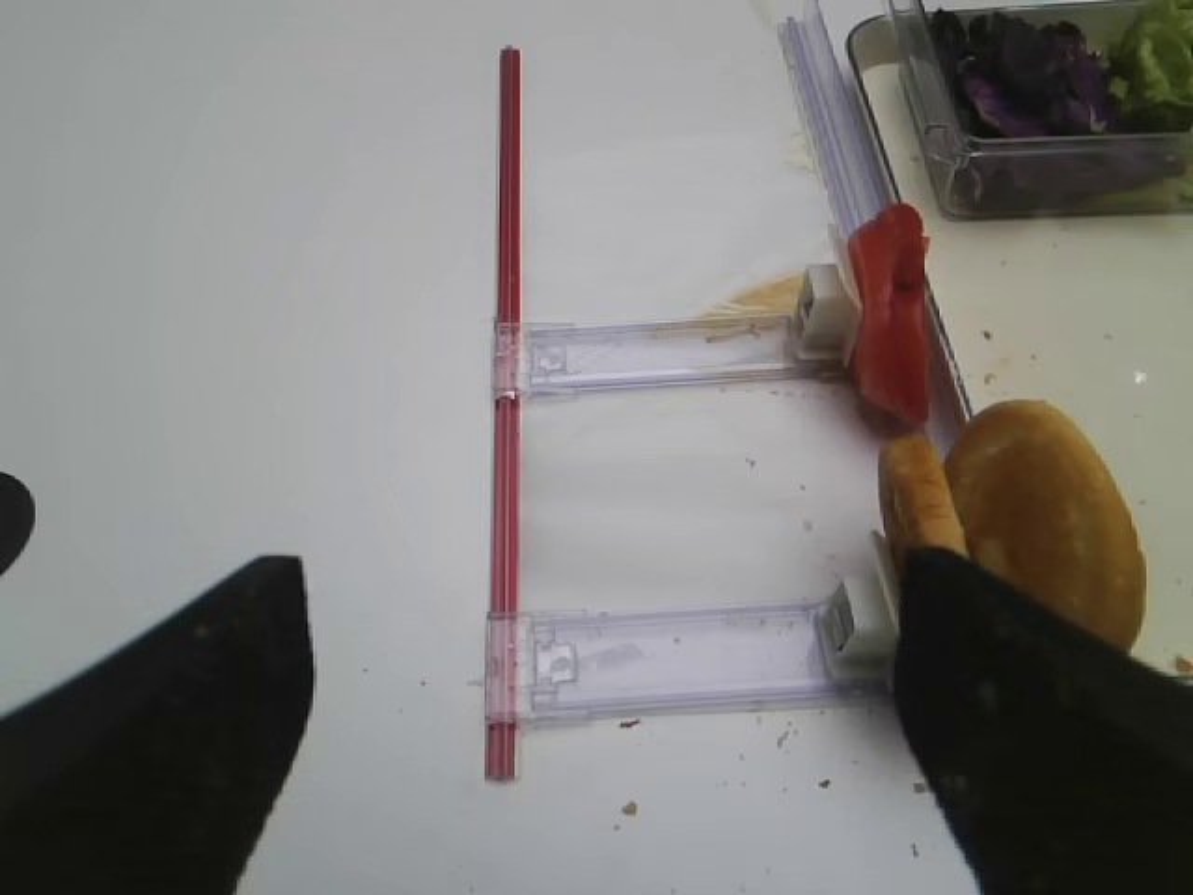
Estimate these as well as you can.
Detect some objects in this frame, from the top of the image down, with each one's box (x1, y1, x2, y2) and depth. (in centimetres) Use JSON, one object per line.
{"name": "clear plastic container", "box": [887, 0, 1193, 218], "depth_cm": 42.8}
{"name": "purple lettuce", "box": [932, 9, 1118, 138], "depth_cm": 45.9}
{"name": "red rod", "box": [485, 47, 522, 779], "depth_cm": 31.4}
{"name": "white cutting board", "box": [861, 63, 1193, 671], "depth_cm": 40.6}
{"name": "red pepper piece", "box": [848, 203, 928, 425], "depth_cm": 34.5}
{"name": "round bread bun", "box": [945, 401, 1146, 651], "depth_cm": 26.9}
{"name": "round bread bun", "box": [878, 434, 966, 571], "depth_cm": 26.4}

